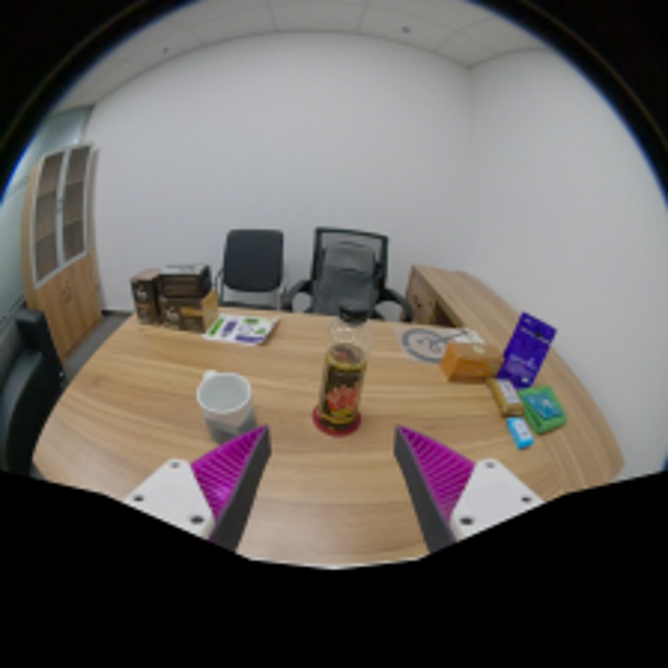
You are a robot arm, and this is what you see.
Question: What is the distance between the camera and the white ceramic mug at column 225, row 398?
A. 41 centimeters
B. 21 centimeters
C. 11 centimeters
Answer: A.

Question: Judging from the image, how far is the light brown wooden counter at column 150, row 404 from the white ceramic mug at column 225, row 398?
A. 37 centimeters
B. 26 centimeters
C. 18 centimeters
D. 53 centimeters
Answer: C.

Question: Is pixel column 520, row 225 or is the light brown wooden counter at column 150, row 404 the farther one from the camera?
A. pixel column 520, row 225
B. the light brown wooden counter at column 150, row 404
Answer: A.

